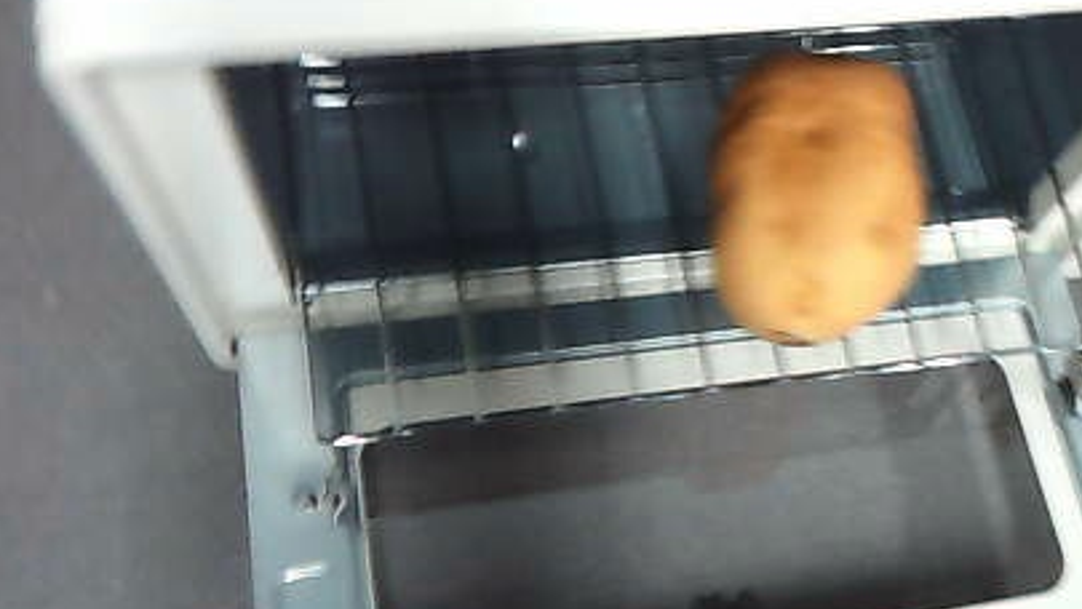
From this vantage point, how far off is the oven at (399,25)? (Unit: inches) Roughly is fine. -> 10 inches.
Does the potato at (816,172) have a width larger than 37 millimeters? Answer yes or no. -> Yes.
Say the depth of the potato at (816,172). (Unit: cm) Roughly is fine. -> It's about 33 centimeters away.
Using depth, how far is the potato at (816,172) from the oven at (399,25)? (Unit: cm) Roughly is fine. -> Roughly 13 centimeters.
